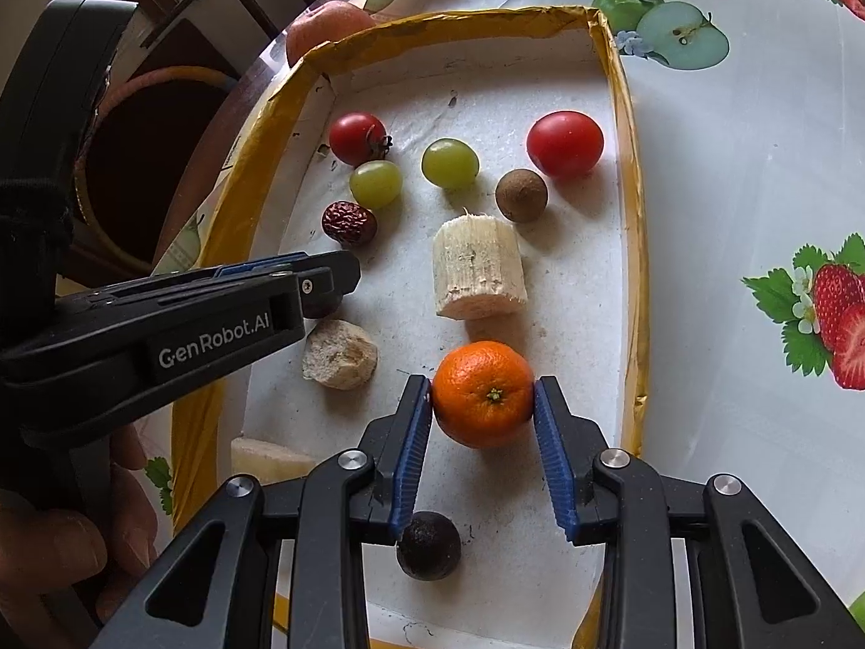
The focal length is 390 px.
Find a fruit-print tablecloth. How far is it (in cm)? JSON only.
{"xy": [782, 156], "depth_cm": 14.0}
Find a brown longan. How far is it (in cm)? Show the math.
Pixel: (520, 195)
Endpoints: (521, 168), (521, 224)
Span in the image = 224 - 168 = 56 px
Physical span ≈ 2.3 cm
Distance from the camera = focal length * physical span / span in the image = 390 * 2.3 / 56 = 16.0 cm
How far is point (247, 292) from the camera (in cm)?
7.2
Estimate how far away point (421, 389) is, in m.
0.112
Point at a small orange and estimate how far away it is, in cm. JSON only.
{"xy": [483, 393], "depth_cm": 11.4}
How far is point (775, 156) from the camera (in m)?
0.141
